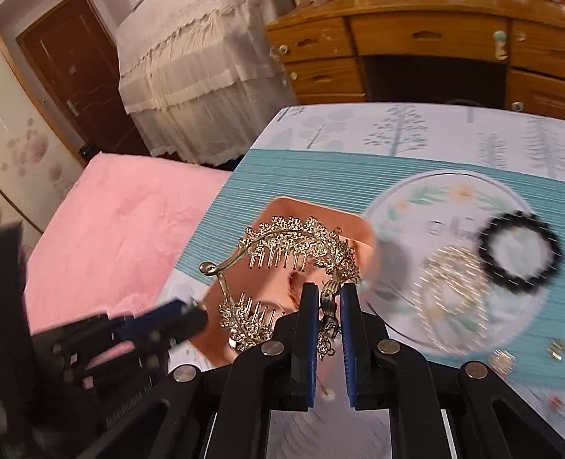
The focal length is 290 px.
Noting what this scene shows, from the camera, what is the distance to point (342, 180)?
1.128ft

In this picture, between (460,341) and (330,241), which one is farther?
(460,341)

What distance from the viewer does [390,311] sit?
0.751 ft

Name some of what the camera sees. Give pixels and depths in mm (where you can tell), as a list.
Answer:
- black bead bracelet [518, 253]
- gold rhinestone hair comb [286, 239]: 146 mm

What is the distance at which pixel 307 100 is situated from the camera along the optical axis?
1108mm

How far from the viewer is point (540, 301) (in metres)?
0.163

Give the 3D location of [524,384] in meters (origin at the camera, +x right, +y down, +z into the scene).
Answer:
(0.183, 0.126, 0.136)

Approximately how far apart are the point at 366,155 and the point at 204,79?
3.693 feet

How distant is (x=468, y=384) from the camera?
0.179 ft

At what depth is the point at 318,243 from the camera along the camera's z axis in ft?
0.456

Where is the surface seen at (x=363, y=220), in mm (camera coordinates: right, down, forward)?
(71, -8, 241)

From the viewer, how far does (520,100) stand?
1.823ft

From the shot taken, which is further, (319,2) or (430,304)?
(319,2)

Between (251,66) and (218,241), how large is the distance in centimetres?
94.2

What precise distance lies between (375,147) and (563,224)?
0.850ft

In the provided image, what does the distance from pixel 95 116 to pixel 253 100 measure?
239.4cm

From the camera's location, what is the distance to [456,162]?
0.934 feet

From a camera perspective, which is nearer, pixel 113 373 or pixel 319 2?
pixel 113 373
